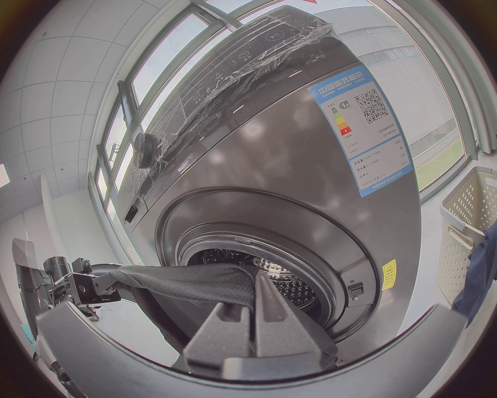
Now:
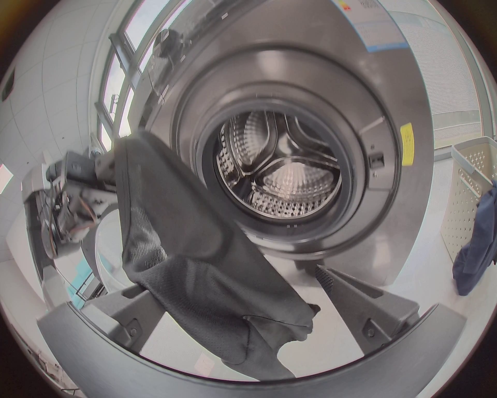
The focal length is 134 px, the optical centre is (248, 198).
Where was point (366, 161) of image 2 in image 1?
[346, 290]
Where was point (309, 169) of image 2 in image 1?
hidden
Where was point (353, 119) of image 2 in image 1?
[333, 263]
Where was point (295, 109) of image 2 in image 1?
[274, 257]
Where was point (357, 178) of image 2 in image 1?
[336, 304]
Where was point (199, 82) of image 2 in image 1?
[179, 207]
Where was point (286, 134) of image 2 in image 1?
hidden
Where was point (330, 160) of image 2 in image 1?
hidden
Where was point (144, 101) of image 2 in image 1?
[130, 200]
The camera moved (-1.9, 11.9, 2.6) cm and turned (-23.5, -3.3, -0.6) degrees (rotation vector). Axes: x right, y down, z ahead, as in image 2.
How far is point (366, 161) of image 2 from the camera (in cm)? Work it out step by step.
In image 1: (346, 290)
Lens distortion: too large to triangulate
Estimated depth: about 14.6 cm
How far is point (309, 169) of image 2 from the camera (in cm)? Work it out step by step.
In image 1: hidden, so can't triangulate
Estimated depth: about 48.0 cm
